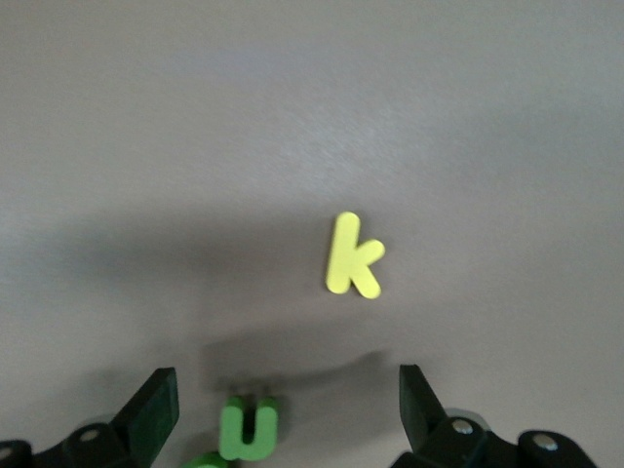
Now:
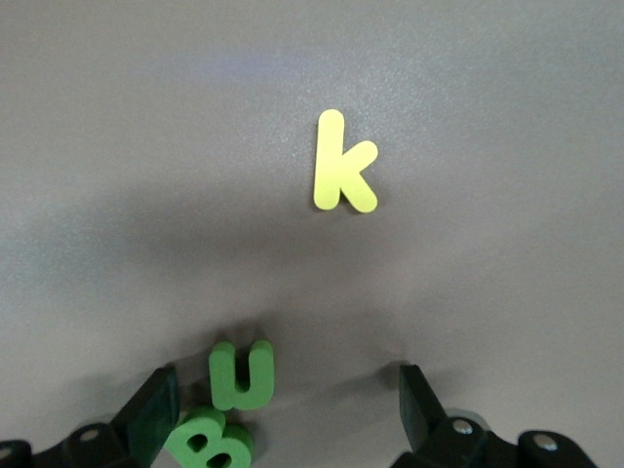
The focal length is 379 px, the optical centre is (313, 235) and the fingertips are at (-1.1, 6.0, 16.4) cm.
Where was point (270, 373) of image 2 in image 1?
[274, 429]
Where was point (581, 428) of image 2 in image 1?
out of view
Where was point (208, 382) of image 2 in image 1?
[216, 432]
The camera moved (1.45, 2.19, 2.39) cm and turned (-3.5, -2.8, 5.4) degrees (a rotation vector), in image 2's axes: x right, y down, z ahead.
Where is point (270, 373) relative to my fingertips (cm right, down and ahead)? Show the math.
Same point in image 1: (274, 429)
Lens distortion: small
Without the rotation = (274, 429) rotated by (3.5, 2.8, -5.4) degrees = (310, 402)
Disparity in x = 310 − 270 = 40 px
Pixels from centre = 310 − 313 = -3 px
Depth = (focal length × move right − pixels from centre × move ahead) ÷ disparity = (379 × 1.45 − (-3) × 2.39) ÷ 40 = (549.55 − (-7.17)) ÷ 40 = 556.72 ÷ 40 = 13.9 cm
Right of the camera = (x − centre x) × depth ÷ focal length = (270 − 313) × 13.9 ÷ 379 = -1.6 cm
Down from the camera = (y − centre y) × depth ÷ focal length = (373 − 235) × 13.9 ÷ 379 = 5.1 cm
From the fingertips = (right, down, depth) − fingertips = (-1.6, 5.1, 13.9) − (-1.1, 6.0, 16.4) = (-0.5, -0.9, -2.5) cm
Between the fingers? maybe
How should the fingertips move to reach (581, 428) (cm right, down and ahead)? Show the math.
Same point in image 1: out of view, so can't triangulate
Depth ≈ 15.4 cm
Right of the camera = (x − centre x) × depth ÷ focal length = (581 − 313) × 15.4 ÷ 379 = 10.9 cm
Down from the camera = (y − centre y) × depth ÷ focal length = (428 − 235) × 15.4 ÷ 379 = 7.8 cm
From the fingertips = (right, down, depth) − fingertips = (10.9, 7.8, 15.4) − (-1.1, 6.0, 16.4) = (12.0, 1.8, -1.0) cm
Between the fingers? no
